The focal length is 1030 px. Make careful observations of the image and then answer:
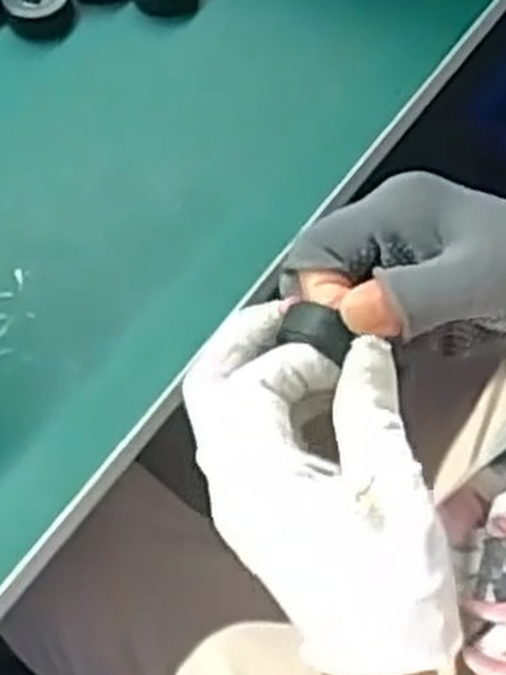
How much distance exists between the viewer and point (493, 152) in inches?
28.05

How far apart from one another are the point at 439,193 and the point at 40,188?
207mm

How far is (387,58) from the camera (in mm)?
532

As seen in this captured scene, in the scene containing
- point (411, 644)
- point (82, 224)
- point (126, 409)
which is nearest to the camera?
point (411, 644)

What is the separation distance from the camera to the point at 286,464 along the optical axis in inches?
14.89

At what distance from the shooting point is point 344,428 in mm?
389

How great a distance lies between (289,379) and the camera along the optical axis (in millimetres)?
390

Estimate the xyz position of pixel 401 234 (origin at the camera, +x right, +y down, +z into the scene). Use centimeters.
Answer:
(5.9, -4.1, 41.1)

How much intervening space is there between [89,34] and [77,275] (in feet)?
0.480

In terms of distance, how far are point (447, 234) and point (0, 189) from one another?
235 mm

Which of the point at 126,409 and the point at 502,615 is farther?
the point at 126,409

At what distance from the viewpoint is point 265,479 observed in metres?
0.381

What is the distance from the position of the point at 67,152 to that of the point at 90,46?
67 millimetres

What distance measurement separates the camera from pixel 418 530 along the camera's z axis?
1.207 feet

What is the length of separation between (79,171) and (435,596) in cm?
27.2

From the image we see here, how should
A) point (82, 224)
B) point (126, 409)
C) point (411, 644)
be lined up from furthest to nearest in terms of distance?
point (82, 224)
point (126, 409)
point (411, 644)

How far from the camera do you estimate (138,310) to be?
48.1 cm

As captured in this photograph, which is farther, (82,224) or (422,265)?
(82,224)

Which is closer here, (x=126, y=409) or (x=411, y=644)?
(x=411, y=644)

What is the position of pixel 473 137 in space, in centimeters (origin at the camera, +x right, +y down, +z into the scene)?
(14.9, -13.6, 69.7)

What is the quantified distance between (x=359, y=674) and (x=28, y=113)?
0.324 metres

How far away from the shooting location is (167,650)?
53.0 cm

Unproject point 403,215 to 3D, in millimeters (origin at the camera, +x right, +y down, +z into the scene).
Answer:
(60, -49, 413)
